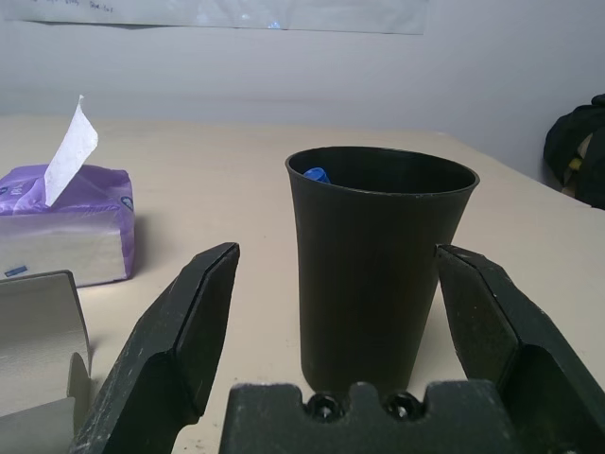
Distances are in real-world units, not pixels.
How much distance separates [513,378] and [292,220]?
329mm

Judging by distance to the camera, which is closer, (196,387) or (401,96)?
(196,387)

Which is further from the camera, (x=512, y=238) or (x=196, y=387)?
(x=512, y=238)

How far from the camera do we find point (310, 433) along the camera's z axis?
55 millimetres

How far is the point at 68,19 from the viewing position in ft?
4.262

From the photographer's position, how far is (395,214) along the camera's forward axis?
132 millimetres

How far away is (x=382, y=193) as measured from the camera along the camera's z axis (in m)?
0.129

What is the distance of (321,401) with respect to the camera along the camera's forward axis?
6.3 cm

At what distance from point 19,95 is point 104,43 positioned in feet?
1.329

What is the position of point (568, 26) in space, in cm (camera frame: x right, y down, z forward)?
(93.9, -69.4, 130.5)

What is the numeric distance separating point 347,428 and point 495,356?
4.8 cm

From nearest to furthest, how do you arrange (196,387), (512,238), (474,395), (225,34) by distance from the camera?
(474,395)
(196,387)
(512,238)
(225,34)

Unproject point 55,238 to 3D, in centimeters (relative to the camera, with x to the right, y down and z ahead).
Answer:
(-16.9, 1.0, 25.1)

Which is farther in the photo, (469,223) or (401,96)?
(401,96)

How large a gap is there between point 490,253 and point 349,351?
24.3 cm

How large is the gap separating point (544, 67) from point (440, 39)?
1.335 ft

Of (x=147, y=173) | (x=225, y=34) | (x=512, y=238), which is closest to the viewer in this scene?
(x=512, y=238)

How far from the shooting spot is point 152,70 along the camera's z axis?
53.95 inches

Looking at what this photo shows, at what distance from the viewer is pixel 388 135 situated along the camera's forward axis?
961mm

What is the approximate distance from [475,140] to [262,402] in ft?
5.350

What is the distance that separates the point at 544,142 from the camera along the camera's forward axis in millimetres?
1489

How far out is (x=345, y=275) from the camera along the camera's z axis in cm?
15.0

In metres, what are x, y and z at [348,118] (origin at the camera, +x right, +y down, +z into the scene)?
(0.183, -0.412, 1.451)
